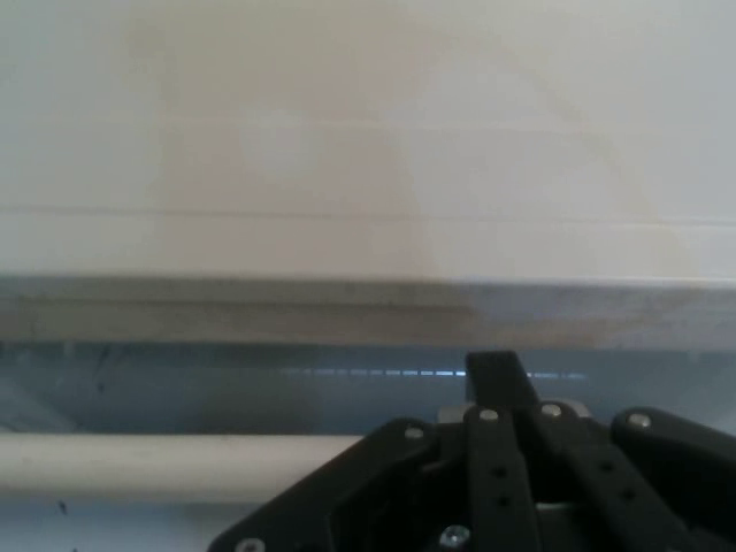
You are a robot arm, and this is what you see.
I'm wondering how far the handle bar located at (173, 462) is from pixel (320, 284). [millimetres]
61 millimetres.
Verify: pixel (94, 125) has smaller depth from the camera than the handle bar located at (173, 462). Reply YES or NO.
NO.
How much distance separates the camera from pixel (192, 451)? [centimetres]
18.0 centimetres.
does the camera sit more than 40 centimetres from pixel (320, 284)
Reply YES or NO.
NO.
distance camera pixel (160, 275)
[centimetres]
19.6 centimetres.
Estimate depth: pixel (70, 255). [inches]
7.7 inches.
